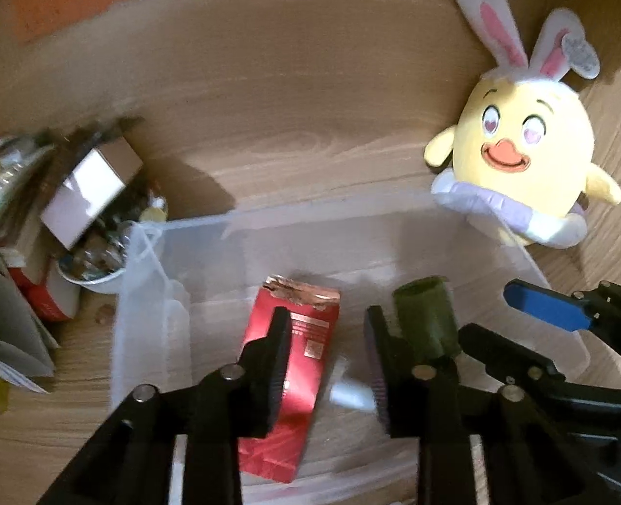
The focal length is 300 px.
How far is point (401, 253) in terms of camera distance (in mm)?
250

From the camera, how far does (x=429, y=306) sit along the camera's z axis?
0.162m

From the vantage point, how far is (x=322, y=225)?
7.78 inches

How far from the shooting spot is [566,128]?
16.7 centimetres

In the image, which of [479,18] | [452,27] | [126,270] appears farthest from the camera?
[452,27]

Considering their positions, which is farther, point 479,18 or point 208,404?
point 479,18

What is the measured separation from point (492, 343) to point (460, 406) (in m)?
0.064

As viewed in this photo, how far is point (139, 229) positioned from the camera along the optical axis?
0.163 meters

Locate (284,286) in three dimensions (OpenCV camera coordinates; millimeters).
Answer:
(-17, 23, 199)

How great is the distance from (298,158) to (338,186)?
6.3 centimetres

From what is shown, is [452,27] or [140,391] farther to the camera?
[452,27]

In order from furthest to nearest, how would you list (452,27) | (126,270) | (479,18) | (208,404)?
(452,27) → (479,18) → (126,270) → (208,404)

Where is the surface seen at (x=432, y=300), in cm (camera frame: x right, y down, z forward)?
(7.1, 2.8, 16.2)

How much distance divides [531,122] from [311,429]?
0.286 meters

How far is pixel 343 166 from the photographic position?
303 millimetres

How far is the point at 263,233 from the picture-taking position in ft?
0.626

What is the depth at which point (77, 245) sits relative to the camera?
0.173 meters

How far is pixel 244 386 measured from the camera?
76 millimetres

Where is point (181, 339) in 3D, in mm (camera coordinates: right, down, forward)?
(-91, 61, 191)

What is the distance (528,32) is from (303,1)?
0.251m

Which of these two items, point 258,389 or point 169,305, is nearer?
point 258,389

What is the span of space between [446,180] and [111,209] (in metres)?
0.312

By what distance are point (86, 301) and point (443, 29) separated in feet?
1.362
